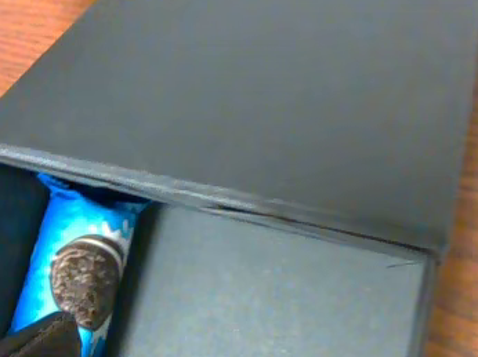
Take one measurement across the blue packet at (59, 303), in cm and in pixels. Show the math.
Physical span ≈ 4.2 cm
Endpoints: (23, 293), (109, 318)
Span in the image = √((109 − 23)² + (318 − 293)²) = 90 px
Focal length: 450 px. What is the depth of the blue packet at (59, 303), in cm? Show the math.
Distance from the camera = focal length × physical span / span in the image = 450 × 4.2 / 90 = 21.0 cm
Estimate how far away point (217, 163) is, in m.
0.163
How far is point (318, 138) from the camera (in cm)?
16.5
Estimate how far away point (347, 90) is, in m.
0.178
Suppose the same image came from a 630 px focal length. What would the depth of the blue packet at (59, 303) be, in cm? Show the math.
Distance from the camera = focal length × physical span / span in the image = 630 × 4.2 / 90 = 29.4 cm
